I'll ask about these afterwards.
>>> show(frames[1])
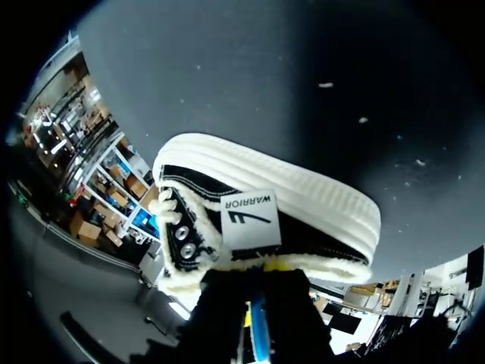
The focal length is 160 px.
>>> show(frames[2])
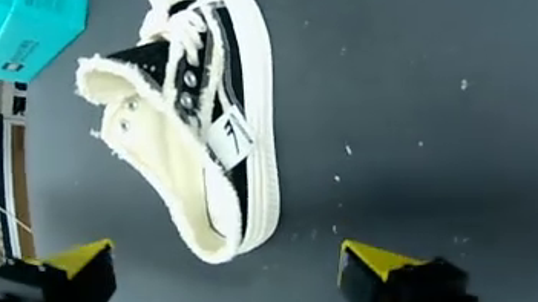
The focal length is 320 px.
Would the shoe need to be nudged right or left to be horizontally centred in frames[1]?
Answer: left
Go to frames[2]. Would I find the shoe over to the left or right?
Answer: left
